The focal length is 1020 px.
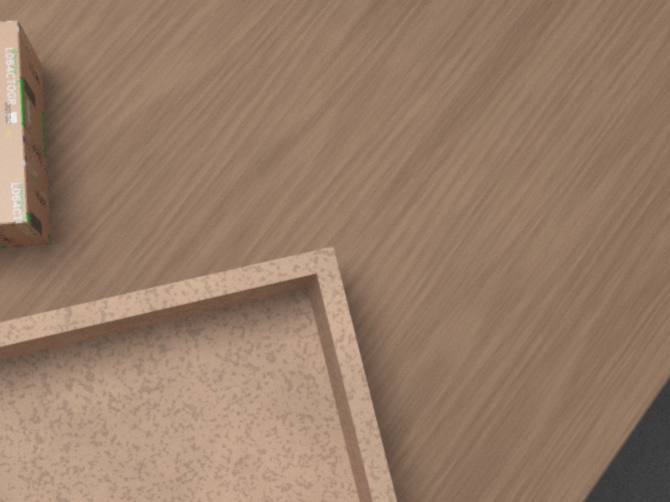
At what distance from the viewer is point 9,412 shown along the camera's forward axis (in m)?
0.626

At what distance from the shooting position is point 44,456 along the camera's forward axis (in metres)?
0.624

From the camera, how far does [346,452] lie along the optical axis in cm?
64.3

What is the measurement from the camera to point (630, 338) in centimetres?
67.7

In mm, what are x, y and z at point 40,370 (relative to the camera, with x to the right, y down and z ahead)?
(-182, 74, 632)

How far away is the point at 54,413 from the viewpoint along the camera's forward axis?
629 millimetres

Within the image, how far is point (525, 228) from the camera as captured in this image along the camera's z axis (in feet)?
2.236

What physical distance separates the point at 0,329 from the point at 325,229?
0.214 m

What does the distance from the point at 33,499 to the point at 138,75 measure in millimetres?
277

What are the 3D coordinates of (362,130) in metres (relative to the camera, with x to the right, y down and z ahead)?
(0.018, -0.080, 0.681)

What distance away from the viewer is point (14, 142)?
22.81 inches

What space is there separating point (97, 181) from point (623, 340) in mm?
361

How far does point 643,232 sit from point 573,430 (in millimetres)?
143

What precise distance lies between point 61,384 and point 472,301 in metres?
0.267

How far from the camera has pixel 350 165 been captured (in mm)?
676

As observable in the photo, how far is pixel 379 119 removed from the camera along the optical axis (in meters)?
0.684

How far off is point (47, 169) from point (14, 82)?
84mm

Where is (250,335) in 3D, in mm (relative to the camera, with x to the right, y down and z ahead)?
(-54, 54, 649)
